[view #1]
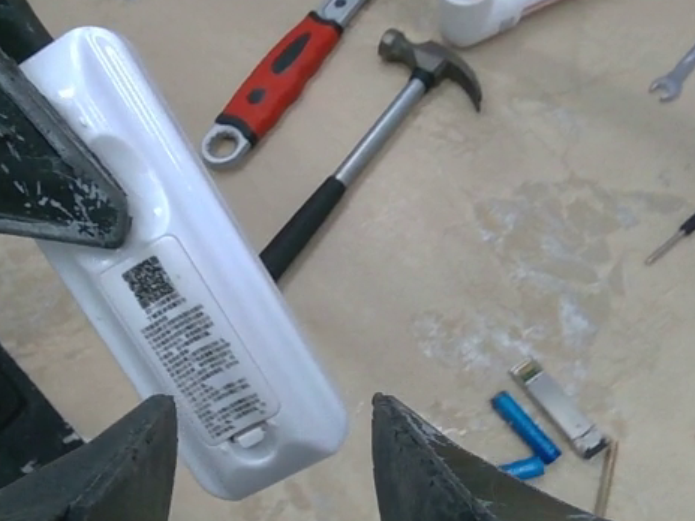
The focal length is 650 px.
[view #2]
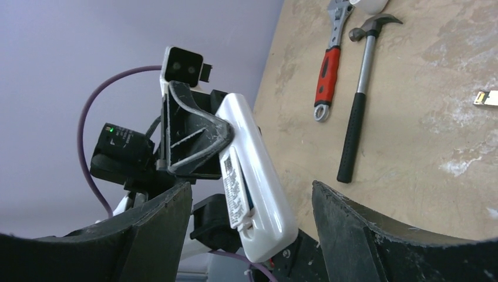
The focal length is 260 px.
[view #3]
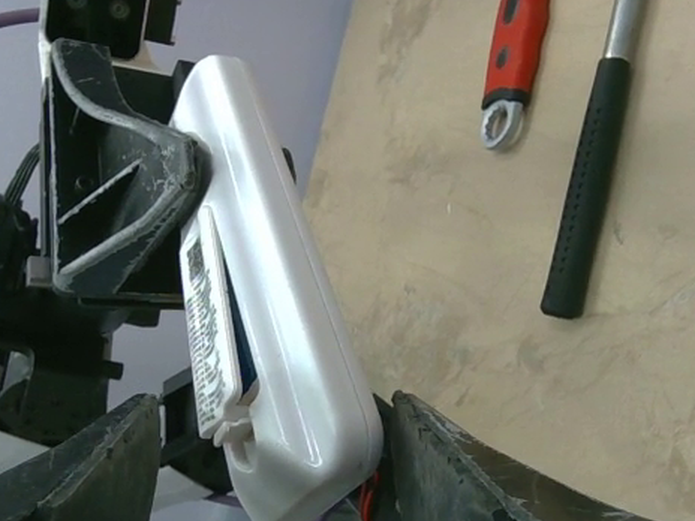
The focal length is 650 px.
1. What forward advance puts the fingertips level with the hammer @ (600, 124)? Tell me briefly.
Close to 189 mm.
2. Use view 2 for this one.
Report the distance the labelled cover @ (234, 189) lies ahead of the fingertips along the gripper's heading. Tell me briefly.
Around 19 mm to go.
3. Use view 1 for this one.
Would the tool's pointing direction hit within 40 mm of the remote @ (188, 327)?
yes
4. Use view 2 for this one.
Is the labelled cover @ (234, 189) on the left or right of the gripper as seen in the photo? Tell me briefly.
Looks like left.
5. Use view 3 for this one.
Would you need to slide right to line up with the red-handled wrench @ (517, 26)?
yes
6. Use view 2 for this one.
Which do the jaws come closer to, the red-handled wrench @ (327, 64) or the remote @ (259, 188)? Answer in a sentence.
The remote is closer.
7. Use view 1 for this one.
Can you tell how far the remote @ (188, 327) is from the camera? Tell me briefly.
Maybe 171 mm.
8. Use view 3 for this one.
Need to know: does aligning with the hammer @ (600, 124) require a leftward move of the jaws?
no
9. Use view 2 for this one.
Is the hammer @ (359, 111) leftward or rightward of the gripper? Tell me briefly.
Going by the photo, right.
